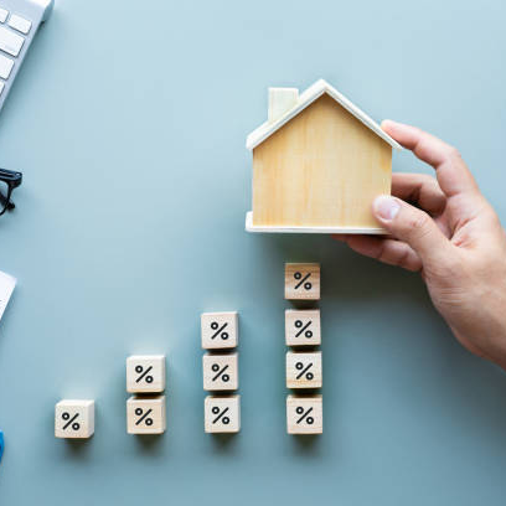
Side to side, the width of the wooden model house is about 102mm.
